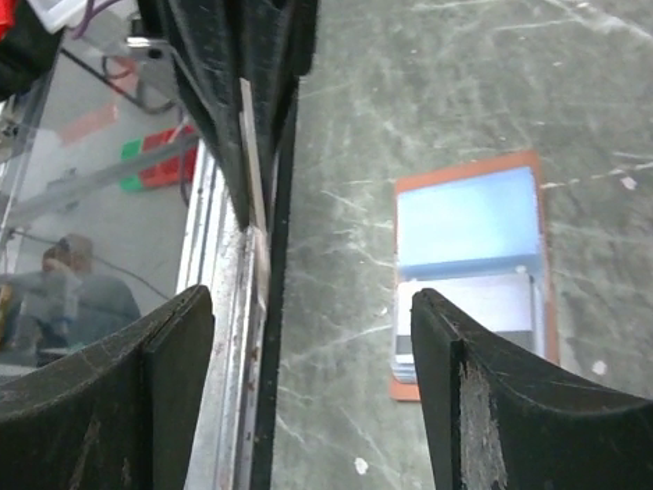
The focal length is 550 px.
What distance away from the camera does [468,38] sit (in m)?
0.426

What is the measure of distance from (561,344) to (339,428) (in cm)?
15.7

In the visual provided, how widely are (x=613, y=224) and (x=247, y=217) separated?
0.236 metres

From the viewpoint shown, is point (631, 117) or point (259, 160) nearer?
point (259, 160)

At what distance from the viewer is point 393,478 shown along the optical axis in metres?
0.345

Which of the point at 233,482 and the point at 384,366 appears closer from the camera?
the point at 384,366

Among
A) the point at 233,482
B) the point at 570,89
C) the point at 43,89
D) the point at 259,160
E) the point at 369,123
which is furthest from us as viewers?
the point at 43,89

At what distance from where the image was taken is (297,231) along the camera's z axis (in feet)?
1.500

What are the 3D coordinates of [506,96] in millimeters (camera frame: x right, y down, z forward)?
(130, -107, 391)

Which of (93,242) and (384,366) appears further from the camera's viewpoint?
(93,242)

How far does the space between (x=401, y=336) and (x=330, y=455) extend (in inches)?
3.79

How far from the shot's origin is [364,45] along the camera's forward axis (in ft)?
1.602

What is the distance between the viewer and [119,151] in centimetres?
65.9

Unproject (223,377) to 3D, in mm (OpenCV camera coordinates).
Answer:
(-83, 107, 446)

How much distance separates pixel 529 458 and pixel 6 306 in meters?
0.740

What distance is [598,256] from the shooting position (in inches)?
12.66

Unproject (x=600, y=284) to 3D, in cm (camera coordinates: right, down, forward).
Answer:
(15.9, 2.3, 31.6)

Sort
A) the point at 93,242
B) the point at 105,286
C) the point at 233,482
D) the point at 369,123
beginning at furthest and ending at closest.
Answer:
the point at 93,242 → the point at 105,286 → the point at 369,123 → the point at 233,482

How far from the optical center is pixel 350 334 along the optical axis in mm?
397

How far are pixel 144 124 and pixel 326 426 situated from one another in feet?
1.435

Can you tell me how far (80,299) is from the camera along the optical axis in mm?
595

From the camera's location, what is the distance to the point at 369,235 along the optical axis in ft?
1.365

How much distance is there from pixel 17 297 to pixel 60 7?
0.426 m
